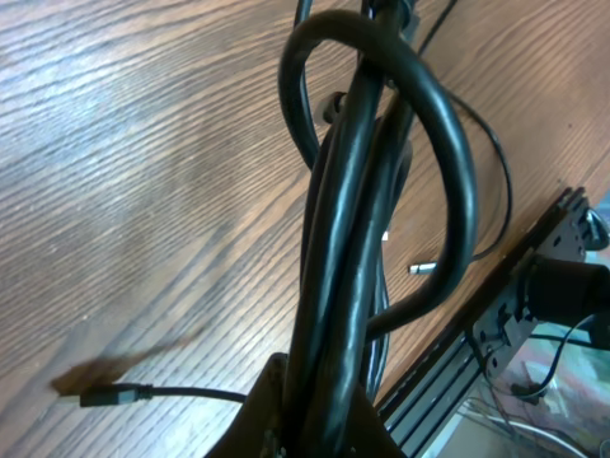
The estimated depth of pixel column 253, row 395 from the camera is 7.2 centimetres.
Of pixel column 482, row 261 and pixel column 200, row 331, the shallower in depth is pixel column 200, row 331.
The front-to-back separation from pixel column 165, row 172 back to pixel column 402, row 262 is 10.4 centimetres.
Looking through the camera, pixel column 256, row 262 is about 28.8 centimetres away.
